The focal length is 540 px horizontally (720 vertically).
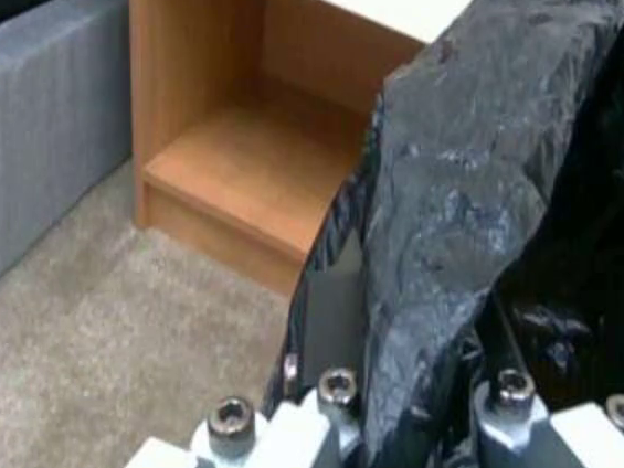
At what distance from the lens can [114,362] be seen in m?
0.54

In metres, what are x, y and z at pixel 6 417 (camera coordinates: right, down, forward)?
(-0.270, 0.123, 0.486)

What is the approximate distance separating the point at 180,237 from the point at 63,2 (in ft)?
0.76

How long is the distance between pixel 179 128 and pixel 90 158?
0.11 m

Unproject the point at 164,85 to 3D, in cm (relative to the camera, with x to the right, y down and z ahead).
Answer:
(-16.8, -12.7, 63.3)

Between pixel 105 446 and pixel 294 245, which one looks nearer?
pixel 105 446

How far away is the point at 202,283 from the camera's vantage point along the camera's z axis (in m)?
0.64

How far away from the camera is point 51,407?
0.50 metres

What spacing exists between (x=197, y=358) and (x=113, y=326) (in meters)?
0.09

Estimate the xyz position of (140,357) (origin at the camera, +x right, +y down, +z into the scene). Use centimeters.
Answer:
(-17.3, 9.4, 55.2)

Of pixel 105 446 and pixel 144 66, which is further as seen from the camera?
pixel 144 66

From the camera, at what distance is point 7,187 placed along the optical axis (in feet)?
1.83

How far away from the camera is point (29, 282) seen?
589 millimetres

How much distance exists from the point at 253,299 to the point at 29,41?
11.89 inches

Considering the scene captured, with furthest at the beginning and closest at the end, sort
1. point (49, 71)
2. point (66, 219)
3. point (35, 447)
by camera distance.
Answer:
point (66, 219), point (49, 71), point (35, 447)

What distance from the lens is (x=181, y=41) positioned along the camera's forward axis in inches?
25.16

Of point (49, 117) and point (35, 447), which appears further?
point (49, 117)

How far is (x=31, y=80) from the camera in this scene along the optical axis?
0.56 m

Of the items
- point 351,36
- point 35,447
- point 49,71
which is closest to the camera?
point 35,447

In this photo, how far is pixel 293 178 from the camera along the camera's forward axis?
2.242 feet

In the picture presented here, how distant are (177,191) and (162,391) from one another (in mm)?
186

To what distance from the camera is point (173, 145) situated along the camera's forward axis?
67.9cm

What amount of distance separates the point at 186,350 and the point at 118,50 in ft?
0.98
